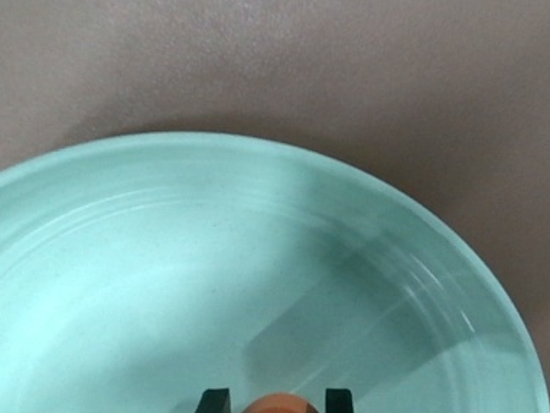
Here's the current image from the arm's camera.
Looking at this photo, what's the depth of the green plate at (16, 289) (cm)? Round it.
15

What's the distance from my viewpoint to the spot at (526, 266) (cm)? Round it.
17

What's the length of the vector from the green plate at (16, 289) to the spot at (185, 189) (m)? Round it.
0.05

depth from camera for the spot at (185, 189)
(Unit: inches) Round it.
6

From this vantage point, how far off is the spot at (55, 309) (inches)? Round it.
6

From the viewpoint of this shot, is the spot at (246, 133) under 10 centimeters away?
No

